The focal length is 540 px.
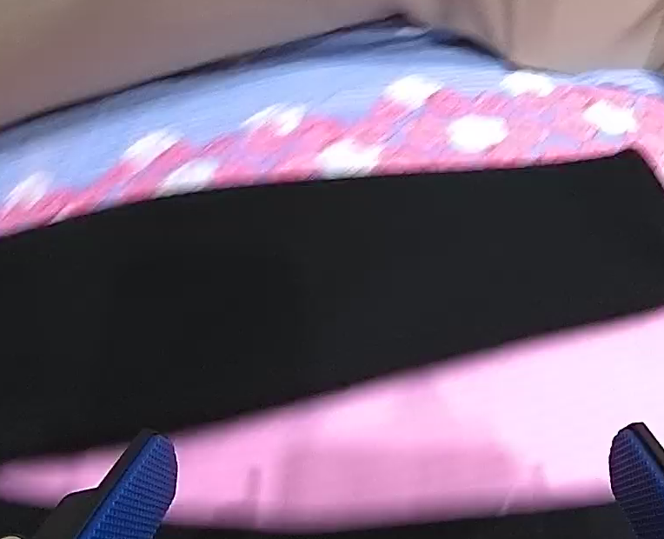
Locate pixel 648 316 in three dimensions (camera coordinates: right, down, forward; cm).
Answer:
(16.2, 2.4, 24.0)

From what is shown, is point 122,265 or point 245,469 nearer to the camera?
point 245,469

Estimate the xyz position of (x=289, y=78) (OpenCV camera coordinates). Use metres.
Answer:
(-0.038, -0.158, 0.426)

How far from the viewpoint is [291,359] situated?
0.233 m

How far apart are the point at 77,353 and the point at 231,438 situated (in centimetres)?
9.0

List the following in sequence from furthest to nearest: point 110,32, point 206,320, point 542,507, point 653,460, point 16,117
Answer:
point 16,117 → point 110,32 → point 206,320 → point 542,507 → point 653,460

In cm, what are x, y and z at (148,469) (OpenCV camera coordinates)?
(-3.9, 4.1, 10.2)

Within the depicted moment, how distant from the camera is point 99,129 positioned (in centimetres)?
41.8

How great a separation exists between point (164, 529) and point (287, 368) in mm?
88

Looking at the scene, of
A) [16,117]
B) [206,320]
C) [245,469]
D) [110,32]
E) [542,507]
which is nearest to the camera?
[542,507]

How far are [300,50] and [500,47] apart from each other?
0.575 ft

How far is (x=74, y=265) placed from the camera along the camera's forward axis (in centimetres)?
27.4

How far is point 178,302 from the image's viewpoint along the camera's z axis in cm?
25.7

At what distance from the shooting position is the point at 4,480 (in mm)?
203

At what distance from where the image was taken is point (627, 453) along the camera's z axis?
0.095m

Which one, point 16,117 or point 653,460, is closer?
point 653,460

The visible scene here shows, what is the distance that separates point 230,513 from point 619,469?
0.493 ft

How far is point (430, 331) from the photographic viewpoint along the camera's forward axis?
0.781 feet

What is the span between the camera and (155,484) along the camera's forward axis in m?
0.104

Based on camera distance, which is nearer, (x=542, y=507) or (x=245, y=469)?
(x=542, y=507)

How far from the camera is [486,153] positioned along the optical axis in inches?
13.71

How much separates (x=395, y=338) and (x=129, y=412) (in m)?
0.125

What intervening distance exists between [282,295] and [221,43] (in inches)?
10.01
